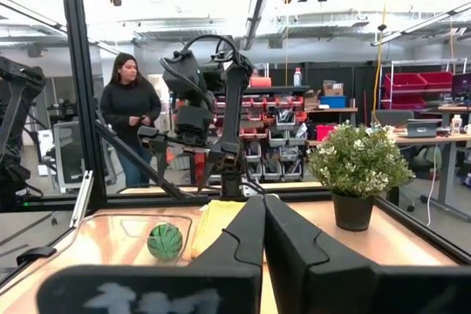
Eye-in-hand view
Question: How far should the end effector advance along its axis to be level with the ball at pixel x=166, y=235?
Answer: 303 millimetres

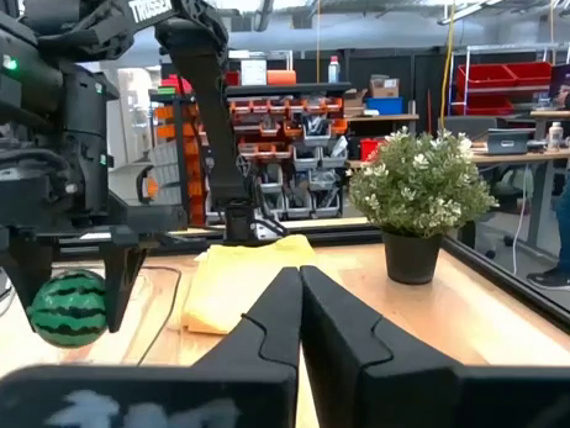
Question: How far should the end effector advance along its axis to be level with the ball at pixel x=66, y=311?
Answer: 158 millimetres

